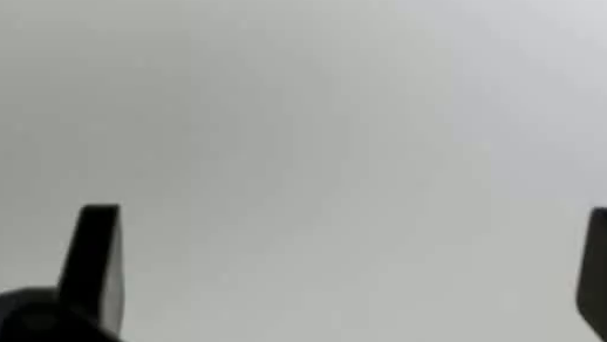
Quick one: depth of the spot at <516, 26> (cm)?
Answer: 75.0 cm or so.
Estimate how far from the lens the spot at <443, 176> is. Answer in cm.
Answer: The spot at <443, 176> sits about 76.4 cm away.
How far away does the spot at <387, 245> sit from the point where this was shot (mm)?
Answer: About 761 mm from the camera.
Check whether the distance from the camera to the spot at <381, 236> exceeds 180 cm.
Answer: no
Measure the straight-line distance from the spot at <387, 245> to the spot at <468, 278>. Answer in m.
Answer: Just about 0.092 m.
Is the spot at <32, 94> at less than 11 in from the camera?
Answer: no
